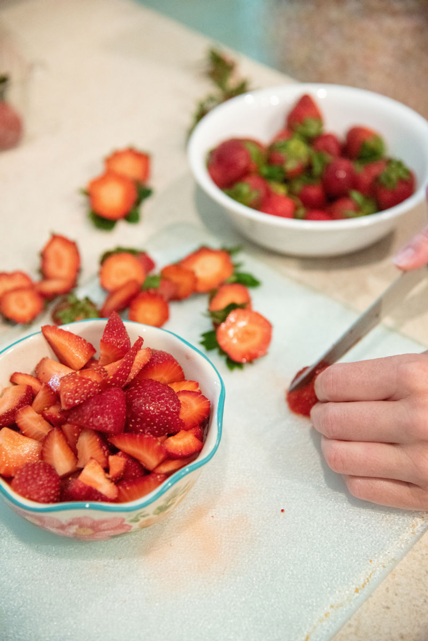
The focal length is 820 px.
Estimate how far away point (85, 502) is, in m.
0.376
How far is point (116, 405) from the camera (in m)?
0.404
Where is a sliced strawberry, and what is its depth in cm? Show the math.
Pixel: (152, 408)
Edges: (131, 387), (174, 431)
Apparent size = sqrt((174 - 131)**2 + (431 - 387)**2) = 62 px
Real size ~ 3.1 cm
Distance = focal length * real size / apparent size = 820 * 3.1 / 62 = 41.0 cm
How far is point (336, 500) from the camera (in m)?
0.455
